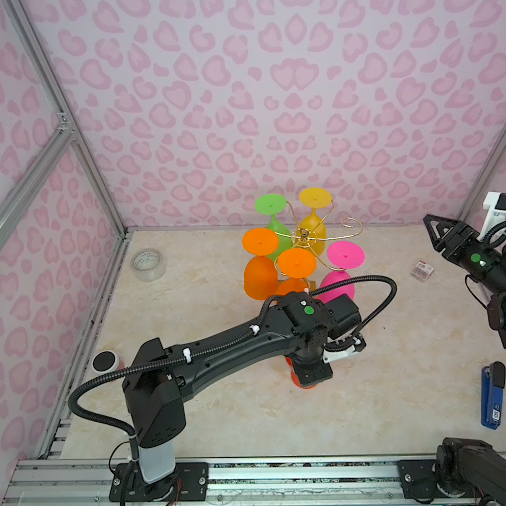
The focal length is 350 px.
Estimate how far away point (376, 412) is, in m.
0.845
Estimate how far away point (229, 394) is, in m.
0.872
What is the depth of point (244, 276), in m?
0.824
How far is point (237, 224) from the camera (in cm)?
125.7
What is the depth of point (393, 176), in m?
1.117
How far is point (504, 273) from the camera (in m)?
0.564
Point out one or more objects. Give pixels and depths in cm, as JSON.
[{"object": "clear tape roll", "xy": [148, 265], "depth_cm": 112.5}, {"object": "yellow wine glass", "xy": [312, 238], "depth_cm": 76.6}, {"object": "blue black stapler", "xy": [492, 398], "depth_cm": 82.9}, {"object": "green wine glass", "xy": [272, 204], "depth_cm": 82.3}]
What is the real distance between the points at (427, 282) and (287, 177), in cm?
54.0
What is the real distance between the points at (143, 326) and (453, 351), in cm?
84.6
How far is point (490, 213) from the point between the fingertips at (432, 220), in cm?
10.9
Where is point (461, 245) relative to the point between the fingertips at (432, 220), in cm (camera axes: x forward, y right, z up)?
-9.7, 0.5, -5.2
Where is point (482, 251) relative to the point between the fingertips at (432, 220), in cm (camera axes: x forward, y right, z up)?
-10.0, 4.0, -6.2
